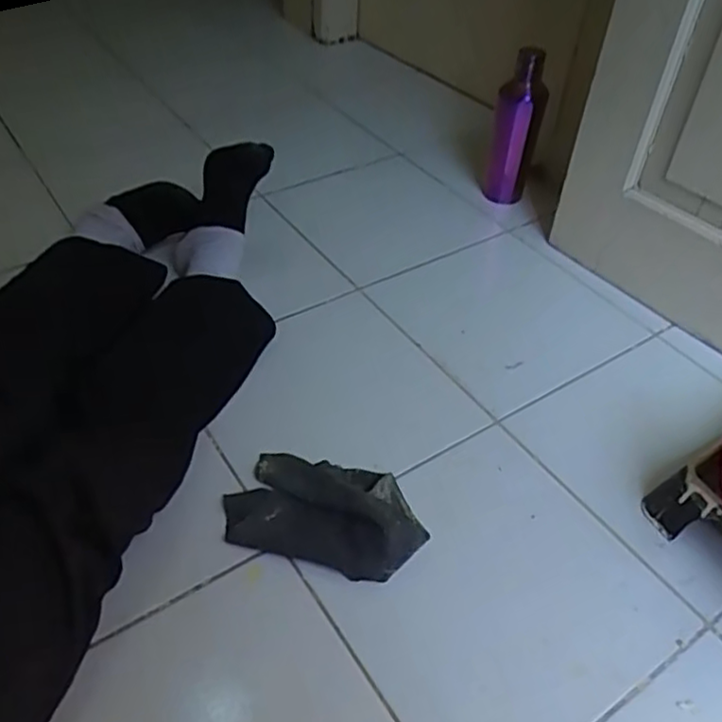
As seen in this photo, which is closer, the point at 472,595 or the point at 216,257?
the point at 472,595

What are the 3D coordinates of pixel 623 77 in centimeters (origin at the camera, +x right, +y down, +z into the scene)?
(32.9, -35.7, 85.7)

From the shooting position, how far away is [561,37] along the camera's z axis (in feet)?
3.25

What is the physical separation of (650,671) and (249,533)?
394 millimetres

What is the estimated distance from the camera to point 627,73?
0.85 meters

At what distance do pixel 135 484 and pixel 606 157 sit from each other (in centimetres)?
71.9

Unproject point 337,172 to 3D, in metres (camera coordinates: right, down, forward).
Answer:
(-0.043, -0.350, 1.267)

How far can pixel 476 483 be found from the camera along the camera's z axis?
75.2cm

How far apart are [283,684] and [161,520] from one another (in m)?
0.20

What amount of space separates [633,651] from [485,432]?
274mm

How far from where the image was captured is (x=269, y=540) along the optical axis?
68.4 centimetres

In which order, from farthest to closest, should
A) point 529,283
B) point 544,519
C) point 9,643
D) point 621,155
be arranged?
point 529,283
point 621,155
point 544,519
point 9,643

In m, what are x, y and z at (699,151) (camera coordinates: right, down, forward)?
(0.416, -0.257, 0.837)

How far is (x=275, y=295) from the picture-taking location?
41.98 inches

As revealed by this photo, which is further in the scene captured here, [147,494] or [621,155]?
[621,155]

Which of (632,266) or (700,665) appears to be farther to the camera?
(632,266)

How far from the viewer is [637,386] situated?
2.801 feet

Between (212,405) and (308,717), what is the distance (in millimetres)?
345

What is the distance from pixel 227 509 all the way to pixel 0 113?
1080 millimetres

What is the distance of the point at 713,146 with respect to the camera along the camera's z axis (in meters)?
0.82

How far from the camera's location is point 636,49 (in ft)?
2.73

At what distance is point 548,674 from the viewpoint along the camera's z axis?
60.7cm

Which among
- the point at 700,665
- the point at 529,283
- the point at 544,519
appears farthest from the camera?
the point at 529,283
